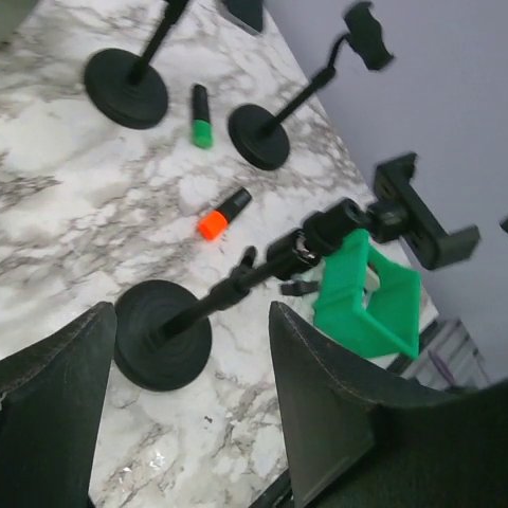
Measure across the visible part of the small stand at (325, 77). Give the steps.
Real size ≈ 22.7 cm
Edge pixels: (240, 153), (381, 29)
Size in pixels = sqrt((381 - 240)^2 + (153 - 29)^2) = 188 px
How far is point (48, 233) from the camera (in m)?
0.397
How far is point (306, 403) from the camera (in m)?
0.093
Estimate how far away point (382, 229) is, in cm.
23.6
